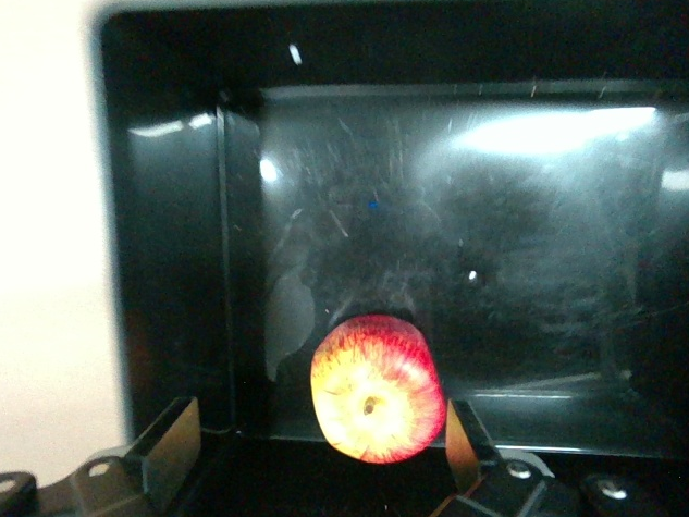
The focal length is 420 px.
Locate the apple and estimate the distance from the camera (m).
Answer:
(378, 390), 0.197 m

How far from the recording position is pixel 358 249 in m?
0.255

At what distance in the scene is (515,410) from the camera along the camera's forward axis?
26.0cm

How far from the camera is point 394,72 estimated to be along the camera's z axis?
8.47 inches

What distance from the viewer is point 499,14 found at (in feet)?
0.505

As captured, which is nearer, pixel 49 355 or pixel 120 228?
pixel 120 228

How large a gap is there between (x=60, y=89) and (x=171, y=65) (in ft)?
0.395

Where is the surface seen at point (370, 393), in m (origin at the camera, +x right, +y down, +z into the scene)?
(0.012, 0.064, 0.198)

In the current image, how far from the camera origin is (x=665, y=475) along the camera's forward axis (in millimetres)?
245

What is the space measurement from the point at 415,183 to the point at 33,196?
24.6cm

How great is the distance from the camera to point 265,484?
247 millimetres

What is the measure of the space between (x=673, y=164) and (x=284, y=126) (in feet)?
0.720

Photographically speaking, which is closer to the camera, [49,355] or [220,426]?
[220,426]

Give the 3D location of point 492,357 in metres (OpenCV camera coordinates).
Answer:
(0.091, 0.061, 0.257)

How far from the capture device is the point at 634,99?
0.743ft

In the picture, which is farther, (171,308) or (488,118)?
(488,118)

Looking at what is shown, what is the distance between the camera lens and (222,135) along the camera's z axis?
0.252 meters

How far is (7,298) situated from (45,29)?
0.579 feet
